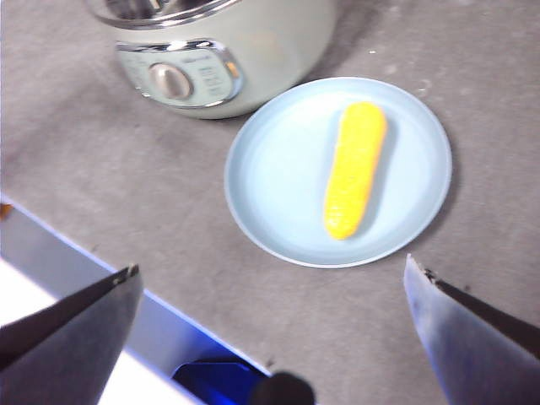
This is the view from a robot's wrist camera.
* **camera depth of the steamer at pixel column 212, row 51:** 325 millimetres.
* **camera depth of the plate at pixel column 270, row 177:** 374 millimetres.
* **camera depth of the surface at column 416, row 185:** 333 millimetres.
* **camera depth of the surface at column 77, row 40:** 581 millimetres.
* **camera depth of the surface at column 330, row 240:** 327 millimetres.
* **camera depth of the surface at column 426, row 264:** 304 millimetres.
